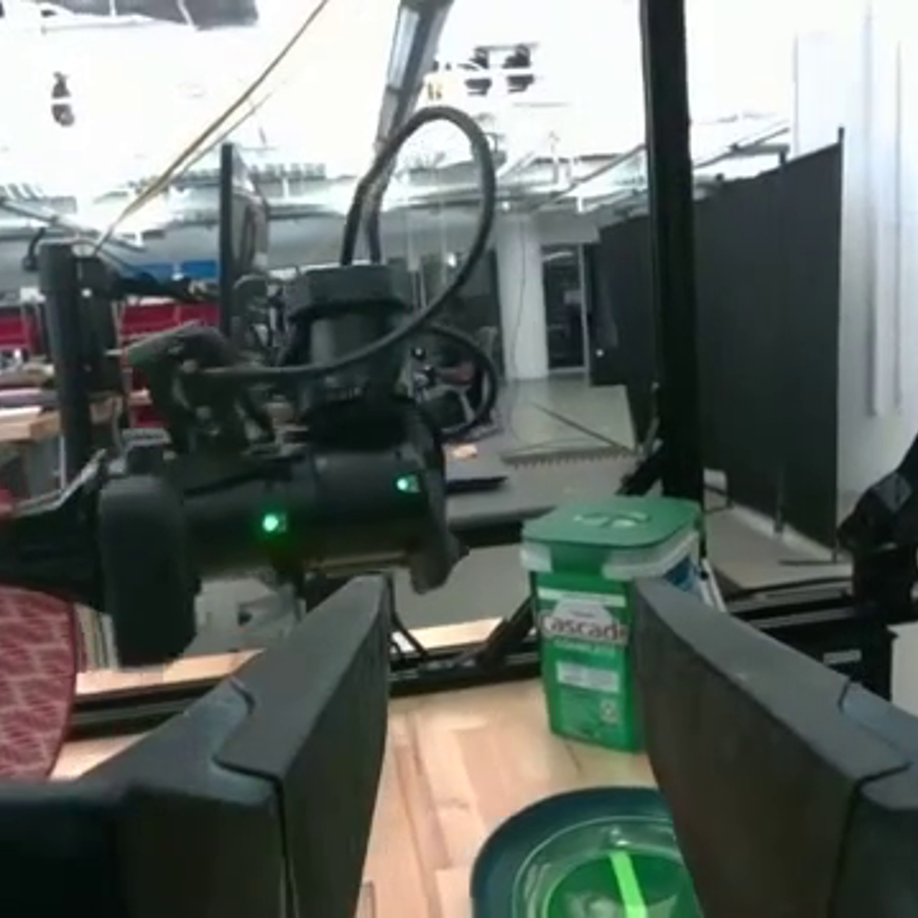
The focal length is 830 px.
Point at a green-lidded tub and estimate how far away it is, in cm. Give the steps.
Position in the image: (613, 618)
Endpoints: (612, 495), (612, 750)
Apparent size = 750 - 495 = 255 px
Actual size: about 23.2 cm
Depth = focal length * actual size / apparent size = 830 * 23.2 / 255 = 75.5 cm
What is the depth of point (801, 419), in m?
3.617
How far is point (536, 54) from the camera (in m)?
5.023
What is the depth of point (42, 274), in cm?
122.3
